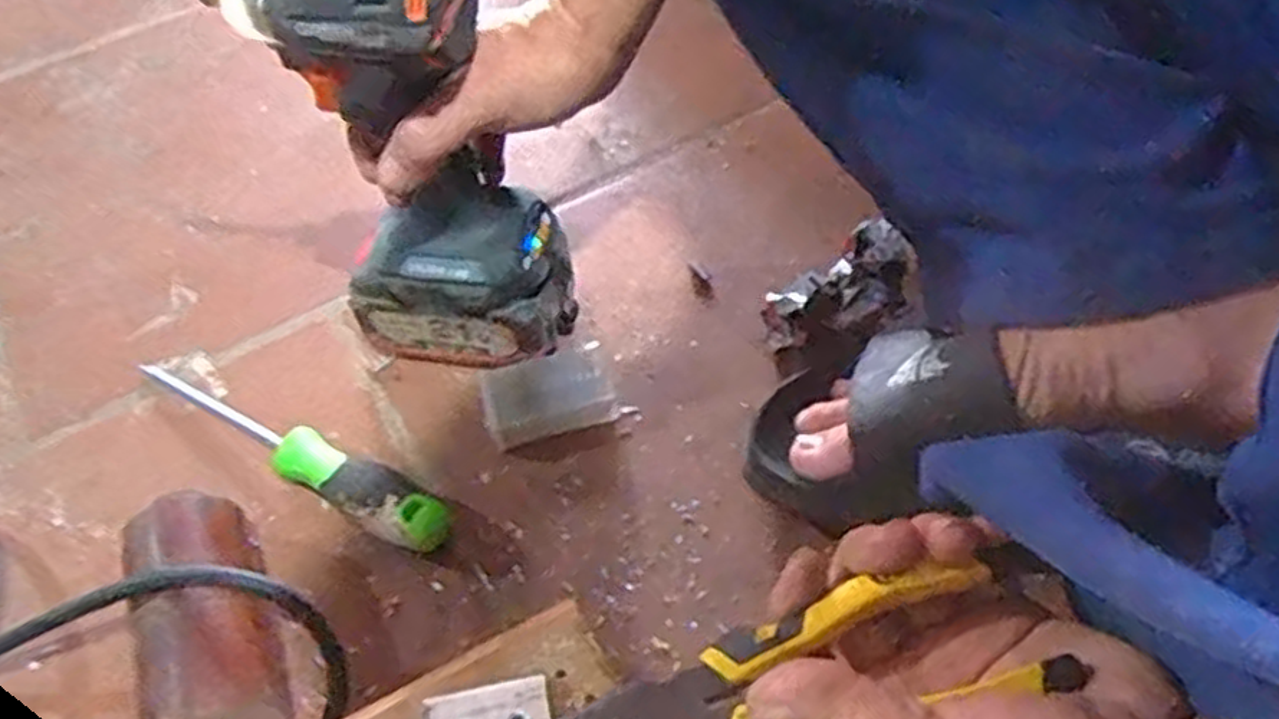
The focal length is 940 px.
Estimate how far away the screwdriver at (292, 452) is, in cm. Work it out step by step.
Edges: (146, 364), (441, 547)
Physical size across the line of sight: about 18.8 cm
Apparent size = sqrt((441 - 146)^2 + (547 - 364)^2) = 347 px
Distance from the camera = focal length * physical size / apparent size = 940 * 18.8 / 347 = 50.9 cm
